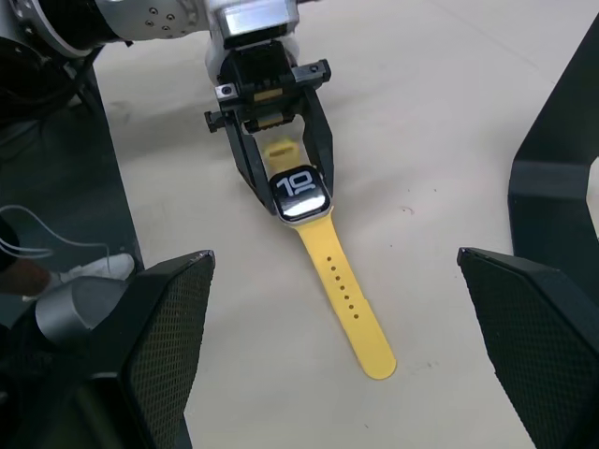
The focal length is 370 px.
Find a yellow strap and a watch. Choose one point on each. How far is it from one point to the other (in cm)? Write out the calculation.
Yellow strap: at (372, 351), depth ≈ 21.9 cm
Watch: at (302, 198), depth ≈ 23.4 cm
Difference in the image plane ≈ 10.0 cm
Depth difference = 23.4 - 21.9 = 1.5 cm
Total distance = sqrt(difference in the image plane^2 + depth difference^2) = sqrt(10.0^2 + 1.5^2) = 10.1 cm
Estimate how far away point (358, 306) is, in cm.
23.0
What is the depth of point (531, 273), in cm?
7.4
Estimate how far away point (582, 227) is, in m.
0.255
